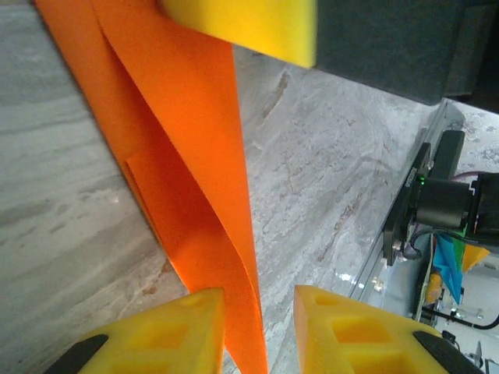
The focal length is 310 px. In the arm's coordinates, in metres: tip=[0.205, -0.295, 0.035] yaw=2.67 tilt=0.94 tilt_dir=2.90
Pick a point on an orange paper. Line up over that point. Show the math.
Orange paper: at (157, 79)
Spot straight below the gripper: (227, 288)
Offset right in the picture ≈ -0.016 m
Offset up in the picture ≈ 0.065 m
Picture right, in the arm's axes = (cos(yaw), sin(yaw)) = (cos(2.67), sin(2.67)) = (-0.891, 0.454)
Picture up, in the arm's axes = (-sin(yaw), cos(yaw)) = (-0.454, -0.891)
Move = offset right × picture right + offset up × picture up = -0.016 × (-0.891, 0.454) + 0.065 × (-0.454, -0.891) = (-0.015, -0.065) m
New position = tip + move = (0.205, -0.295) + (-0.015, -0.065) = (0.190, -0.360) m
Length of the move = √((-0.015)² + (-0.065)²) = 0.067 m
Lined up before moving (within 0.02 m)? 0.067 ≥ 0.02, so no
